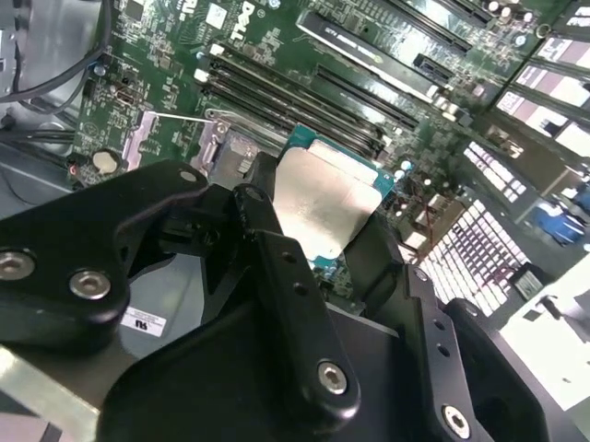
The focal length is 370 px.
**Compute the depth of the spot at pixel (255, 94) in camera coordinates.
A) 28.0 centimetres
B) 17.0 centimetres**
A)

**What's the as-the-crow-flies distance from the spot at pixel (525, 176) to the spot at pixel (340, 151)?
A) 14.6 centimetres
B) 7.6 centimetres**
A)

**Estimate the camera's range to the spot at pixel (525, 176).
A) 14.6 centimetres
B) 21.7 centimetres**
B)

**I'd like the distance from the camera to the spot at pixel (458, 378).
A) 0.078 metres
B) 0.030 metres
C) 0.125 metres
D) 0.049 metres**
A)

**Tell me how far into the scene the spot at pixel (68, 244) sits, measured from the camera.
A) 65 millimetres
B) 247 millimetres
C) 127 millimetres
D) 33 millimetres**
A)

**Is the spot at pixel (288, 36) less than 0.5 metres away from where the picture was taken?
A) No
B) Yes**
B)

